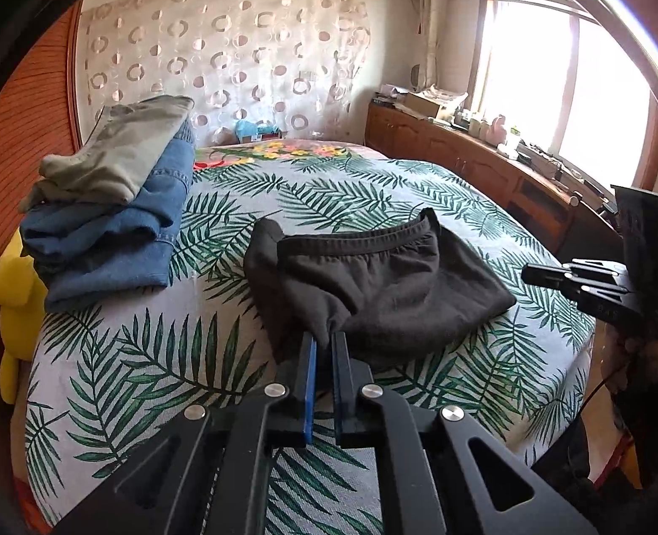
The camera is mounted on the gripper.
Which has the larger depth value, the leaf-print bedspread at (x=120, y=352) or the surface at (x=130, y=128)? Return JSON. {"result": "surface at (x=130, y=128)"}
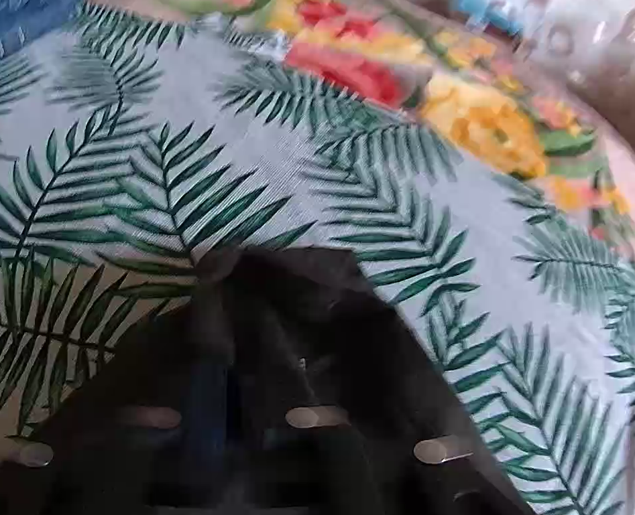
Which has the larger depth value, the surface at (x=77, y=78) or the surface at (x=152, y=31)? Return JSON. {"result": "surface at (x=152, y=31)"}
